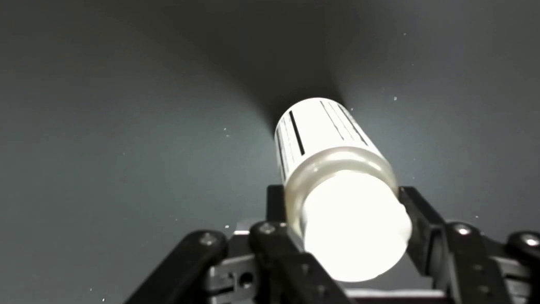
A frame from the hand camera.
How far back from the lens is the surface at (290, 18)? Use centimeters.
About 22.1 centimeters.
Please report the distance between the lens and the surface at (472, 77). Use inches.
9.3 inches from the camera.
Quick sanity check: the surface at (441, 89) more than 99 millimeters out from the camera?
yes
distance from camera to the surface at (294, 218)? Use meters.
The depth is 0.150 meters.
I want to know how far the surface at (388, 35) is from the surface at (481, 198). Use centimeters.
Roughly 13.9 centimeters.
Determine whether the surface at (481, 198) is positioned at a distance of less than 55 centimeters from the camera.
yes
